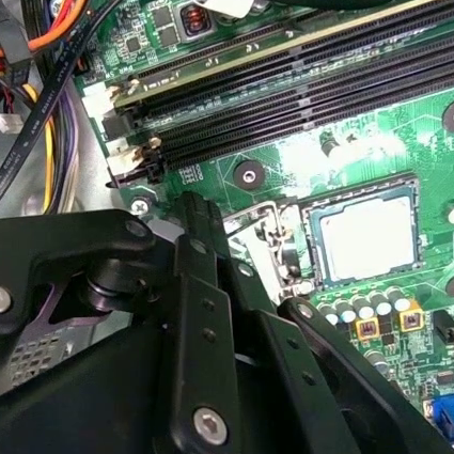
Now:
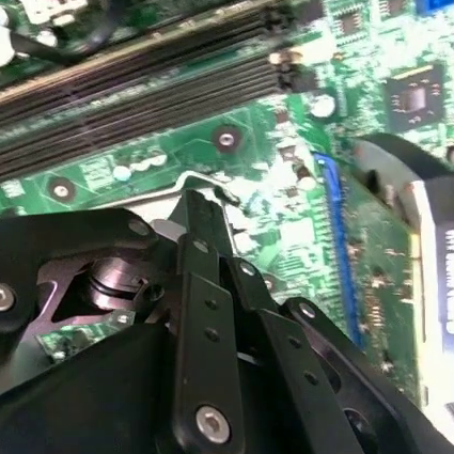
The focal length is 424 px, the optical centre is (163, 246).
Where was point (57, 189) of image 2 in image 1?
[244, 174]
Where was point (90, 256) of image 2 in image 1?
on the gripper
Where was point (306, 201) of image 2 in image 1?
out of view
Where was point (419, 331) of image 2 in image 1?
out of view
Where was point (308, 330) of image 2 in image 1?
on the gripper
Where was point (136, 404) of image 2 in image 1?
on the gripper
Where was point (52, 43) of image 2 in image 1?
out of view
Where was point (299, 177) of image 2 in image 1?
out of view
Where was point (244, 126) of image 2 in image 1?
out of view
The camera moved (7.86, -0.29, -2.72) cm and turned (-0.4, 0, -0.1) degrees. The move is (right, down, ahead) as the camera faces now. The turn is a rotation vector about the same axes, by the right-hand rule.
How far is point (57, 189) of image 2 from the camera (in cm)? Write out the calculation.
Match in image 1: (244, 174)
Lens distortion: small
Without the rotation = (244, 174) rotated by (0.4, 0, 0.1) degrees = (244, 171)
Parallax in x = 244 - 57 = 187 px
Pixels from centre = 244 - 163 = 81 px
Depth = (focal length × move right - pixels from centre × move ahead) / parallax = (424 × 7.86 - 81 × (-2.72)) / 187 = (3332.64 - (-220.32)) / 187 = 3552.96 / 187 = 19.0 cm
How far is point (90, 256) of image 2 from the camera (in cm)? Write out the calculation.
Match in image 1: it moves with the camera, so can't triangulate
Estimated depth ≈ 9.9 cm
